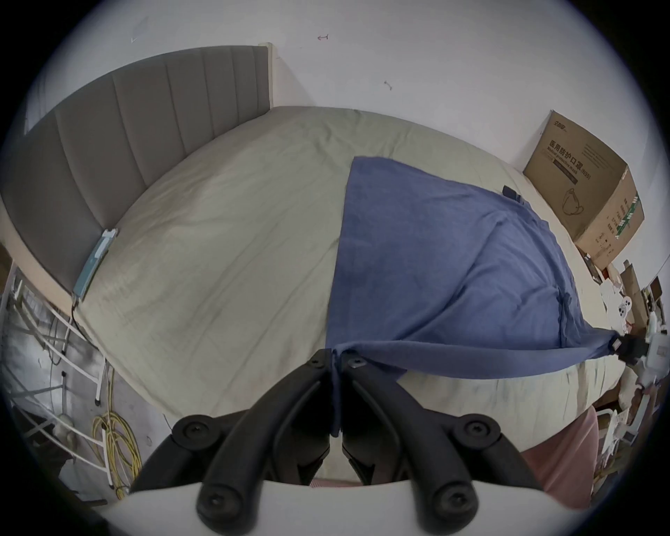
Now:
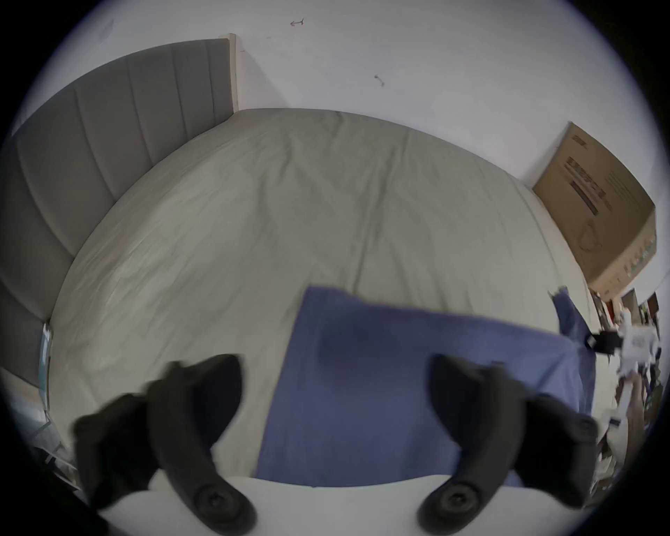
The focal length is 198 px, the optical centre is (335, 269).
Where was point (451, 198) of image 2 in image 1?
[439, 160]
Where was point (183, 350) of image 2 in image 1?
[282, 199]
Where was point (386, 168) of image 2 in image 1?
[393, 142]
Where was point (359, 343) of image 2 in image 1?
[385, 198]
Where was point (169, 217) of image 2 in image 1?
[254, 155]
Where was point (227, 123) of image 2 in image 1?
[268, 115]
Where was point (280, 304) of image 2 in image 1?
[341, 183]
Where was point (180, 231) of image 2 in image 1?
[267, 159]
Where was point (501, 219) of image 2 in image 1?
[479, 176]
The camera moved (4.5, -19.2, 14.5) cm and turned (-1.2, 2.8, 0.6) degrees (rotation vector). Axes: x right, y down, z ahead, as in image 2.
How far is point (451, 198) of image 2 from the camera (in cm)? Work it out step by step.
Match in image 1: (439, 160)
Lens distortion: too large to triangulate
Depth ≈ 33.5 cm
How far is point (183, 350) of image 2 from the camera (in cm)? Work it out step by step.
Match in image 1: (282, 199)
Lens distortion: too large to triangulate
Depth ≈ 14.2 cm
